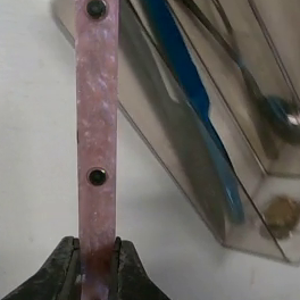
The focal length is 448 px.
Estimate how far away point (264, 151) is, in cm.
38.1
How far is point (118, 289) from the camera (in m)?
0.10
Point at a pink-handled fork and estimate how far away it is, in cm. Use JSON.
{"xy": [98, 115], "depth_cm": 12.5}
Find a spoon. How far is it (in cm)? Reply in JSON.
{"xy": [251, 81], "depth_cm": 36.3}
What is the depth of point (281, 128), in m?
0.39
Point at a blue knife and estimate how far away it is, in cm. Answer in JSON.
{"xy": [186, 71], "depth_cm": 31.2}
